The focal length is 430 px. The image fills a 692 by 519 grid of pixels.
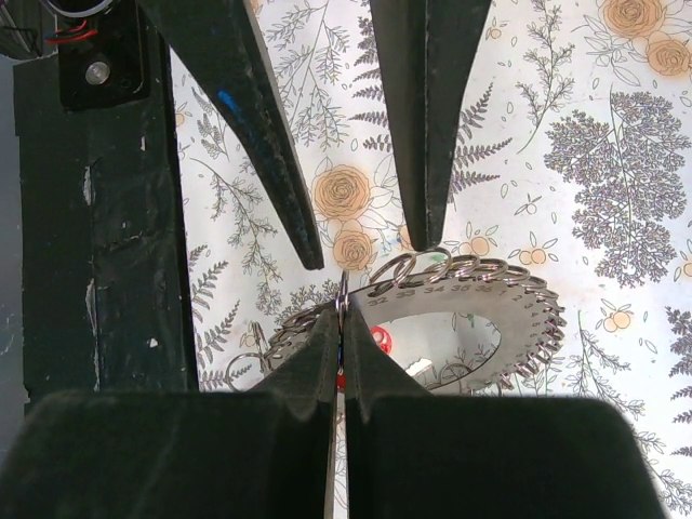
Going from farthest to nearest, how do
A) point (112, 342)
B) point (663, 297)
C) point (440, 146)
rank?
point (112, 342) > point (663, 297) > point (440, 146)

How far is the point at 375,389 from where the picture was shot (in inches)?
3.13

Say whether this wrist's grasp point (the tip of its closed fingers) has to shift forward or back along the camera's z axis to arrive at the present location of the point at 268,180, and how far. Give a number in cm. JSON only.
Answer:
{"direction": "back", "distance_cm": 5.9}

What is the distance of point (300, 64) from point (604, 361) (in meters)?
0.287

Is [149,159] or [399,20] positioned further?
[149,159]

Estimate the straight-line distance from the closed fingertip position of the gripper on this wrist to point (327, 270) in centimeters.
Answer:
13.5

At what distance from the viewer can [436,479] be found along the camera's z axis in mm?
30

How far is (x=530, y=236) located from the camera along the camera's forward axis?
0.271 meters

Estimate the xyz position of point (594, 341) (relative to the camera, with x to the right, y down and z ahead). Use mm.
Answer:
(150, 47, 256)

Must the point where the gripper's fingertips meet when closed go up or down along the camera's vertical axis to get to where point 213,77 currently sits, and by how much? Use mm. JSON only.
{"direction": "up", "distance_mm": 52}

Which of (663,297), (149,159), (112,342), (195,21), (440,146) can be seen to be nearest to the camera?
(195,21)

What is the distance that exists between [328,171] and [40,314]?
9.02 inches

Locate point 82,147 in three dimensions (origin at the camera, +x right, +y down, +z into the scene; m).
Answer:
(-0.202, -0.090, 0.323)

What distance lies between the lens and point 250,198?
29.8 cm

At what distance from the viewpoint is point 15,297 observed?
12.04 inches

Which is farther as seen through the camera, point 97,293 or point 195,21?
point 97,293

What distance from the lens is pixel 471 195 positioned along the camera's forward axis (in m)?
0.281

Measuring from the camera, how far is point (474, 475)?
30mm

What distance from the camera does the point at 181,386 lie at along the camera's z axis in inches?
11.07

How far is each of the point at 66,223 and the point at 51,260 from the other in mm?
29

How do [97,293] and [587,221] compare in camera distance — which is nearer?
[587,221]

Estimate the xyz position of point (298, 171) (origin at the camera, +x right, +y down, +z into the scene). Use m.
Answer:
(-0.010, -0.020, 0.092)

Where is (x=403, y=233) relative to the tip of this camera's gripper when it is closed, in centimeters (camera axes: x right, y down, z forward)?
(3.9, -4.0, 13.2)

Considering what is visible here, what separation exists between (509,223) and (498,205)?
13 mm

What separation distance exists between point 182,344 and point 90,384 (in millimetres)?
69

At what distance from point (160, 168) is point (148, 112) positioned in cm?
4.8

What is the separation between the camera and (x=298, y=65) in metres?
0.314
